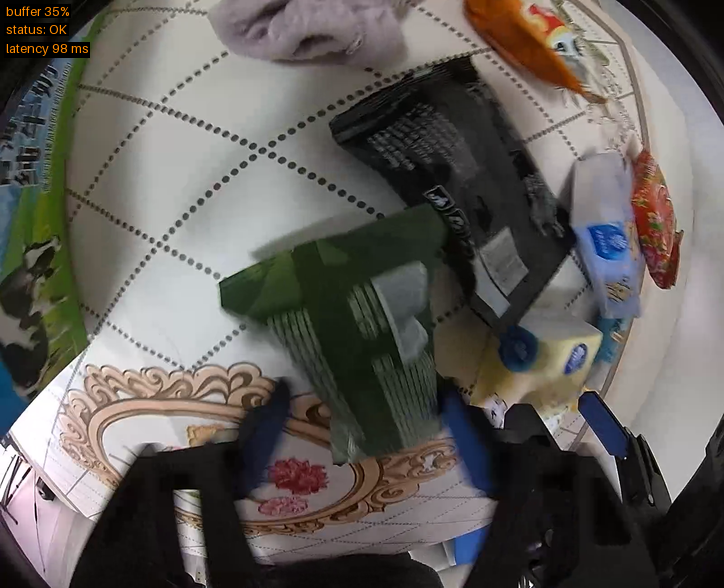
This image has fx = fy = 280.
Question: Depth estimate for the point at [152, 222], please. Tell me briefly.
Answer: That's 0.089 m.

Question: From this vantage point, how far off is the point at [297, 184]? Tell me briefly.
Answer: 0.098 m or so.

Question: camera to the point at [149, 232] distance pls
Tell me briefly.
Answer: Maybe 0.090 m.

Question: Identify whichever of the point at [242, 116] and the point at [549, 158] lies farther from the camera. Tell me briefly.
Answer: Looks like the point at [549, 158].

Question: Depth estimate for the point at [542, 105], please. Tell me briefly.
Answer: Close to 0.096 m.

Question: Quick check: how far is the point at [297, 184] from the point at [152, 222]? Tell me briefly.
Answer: I'd say 0.066 m.

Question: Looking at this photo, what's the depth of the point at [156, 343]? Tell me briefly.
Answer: Around 0.108 m.

